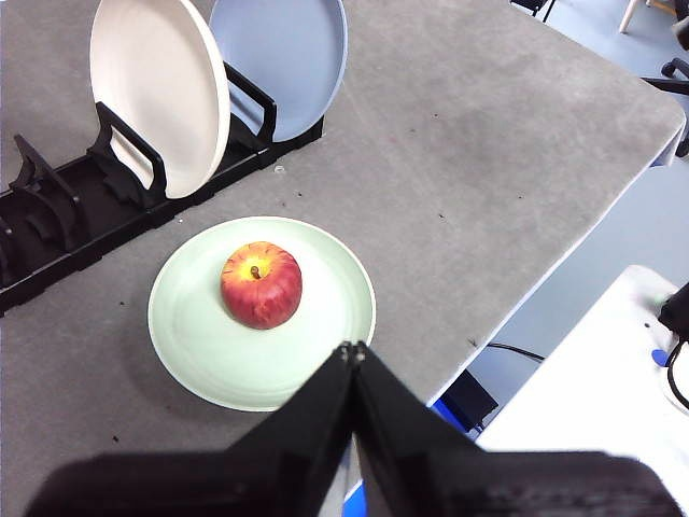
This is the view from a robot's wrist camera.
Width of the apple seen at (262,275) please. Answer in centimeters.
7.0 centimeters
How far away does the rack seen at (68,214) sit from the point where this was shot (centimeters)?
47.2 centimeters
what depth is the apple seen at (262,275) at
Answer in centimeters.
41.7 centimeters
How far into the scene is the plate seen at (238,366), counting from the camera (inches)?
17.0 inches
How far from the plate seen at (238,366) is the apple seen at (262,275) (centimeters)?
8.5 centimeters
